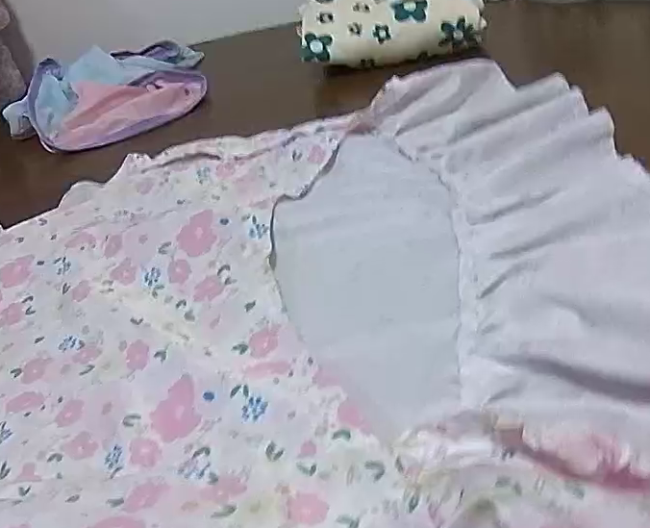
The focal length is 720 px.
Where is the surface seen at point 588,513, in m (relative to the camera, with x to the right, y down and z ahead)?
(0.066, 0.059, 0.161)

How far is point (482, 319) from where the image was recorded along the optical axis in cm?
27.2

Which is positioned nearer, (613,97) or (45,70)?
(613,97)

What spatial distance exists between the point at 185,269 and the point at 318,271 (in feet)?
0.225

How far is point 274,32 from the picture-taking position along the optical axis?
2.506 ft

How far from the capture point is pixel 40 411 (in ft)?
0.934

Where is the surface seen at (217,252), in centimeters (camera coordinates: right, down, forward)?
(-5.2, -0.6, 35.2)

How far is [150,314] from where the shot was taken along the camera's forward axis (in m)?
0.321

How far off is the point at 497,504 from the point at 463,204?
0.205 meters

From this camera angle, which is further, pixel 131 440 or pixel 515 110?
pixel 515 110

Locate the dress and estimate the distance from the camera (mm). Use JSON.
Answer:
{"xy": [183, 412], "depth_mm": 263}

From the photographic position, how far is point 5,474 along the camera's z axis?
254 millimetres

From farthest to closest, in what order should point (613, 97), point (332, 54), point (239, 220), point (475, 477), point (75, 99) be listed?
point (75, 99) > point (332, 54) > point (613, 97) > point (239, 220) > point (475, 477)

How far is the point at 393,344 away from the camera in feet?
0.892

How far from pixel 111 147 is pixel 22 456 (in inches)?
13.49

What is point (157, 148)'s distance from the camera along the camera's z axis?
529mm

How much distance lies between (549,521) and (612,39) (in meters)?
0.517

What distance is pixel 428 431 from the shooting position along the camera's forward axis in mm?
223
